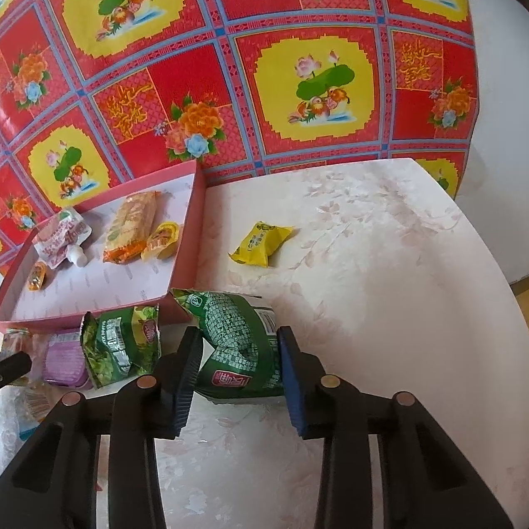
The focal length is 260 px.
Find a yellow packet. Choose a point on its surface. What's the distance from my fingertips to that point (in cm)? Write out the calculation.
Where the fingertips would meet: at (242, 337), depth ≈ 12.9 cm
Yellow packet: at (264, 240), depth ≈ 16.9 cm
Ahead = object depth - fingertip depth = 16.9 - 12.9 = 4.0 cm
Right of the fingertips ≈ 1.5 cm
Down from the fingertips ≈ -5.4 cm
Distance = √(ahead² + right² + down²) = √(4.0² + 1.5² + (-5.4)²) = 6.9 cm
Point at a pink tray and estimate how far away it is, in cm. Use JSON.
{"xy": [99, 287], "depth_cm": 20.4}
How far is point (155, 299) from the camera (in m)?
0.14
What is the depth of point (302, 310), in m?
0.15
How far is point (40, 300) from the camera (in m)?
0.22
